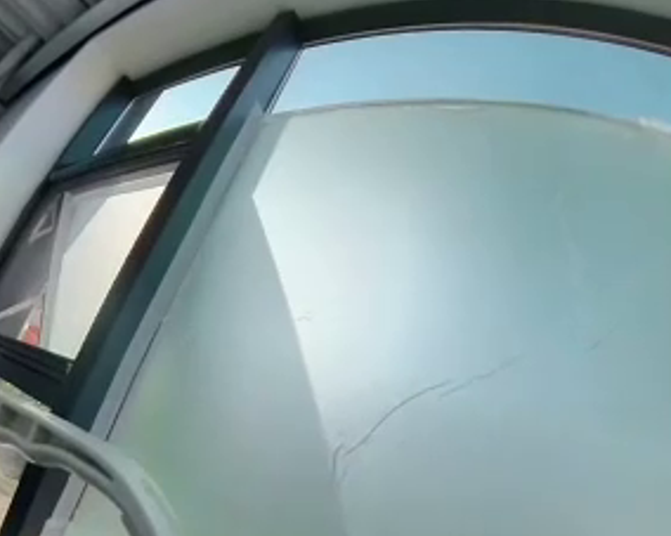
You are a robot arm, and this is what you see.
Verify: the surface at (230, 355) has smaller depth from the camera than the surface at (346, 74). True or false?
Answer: True
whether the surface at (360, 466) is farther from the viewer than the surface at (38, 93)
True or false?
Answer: False
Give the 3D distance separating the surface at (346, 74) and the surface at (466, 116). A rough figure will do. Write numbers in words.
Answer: Forty-three centimetres
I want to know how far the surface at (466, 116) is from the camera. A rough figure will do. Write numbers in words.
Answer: Ninety centimetres
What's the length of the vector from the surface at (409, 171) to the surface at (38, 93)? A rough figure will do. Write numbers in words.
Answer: One hundred sixty centimetres
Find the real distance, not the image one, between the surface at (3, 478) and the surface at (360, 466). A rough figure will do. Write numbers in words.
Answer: Ninety-nine centimetres
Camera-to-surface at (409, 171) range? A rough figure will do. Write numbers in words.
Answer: Eighty-three centimetres
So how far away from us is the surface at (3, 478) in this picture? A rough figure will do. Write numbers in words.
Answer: Fifty-eight centimetres
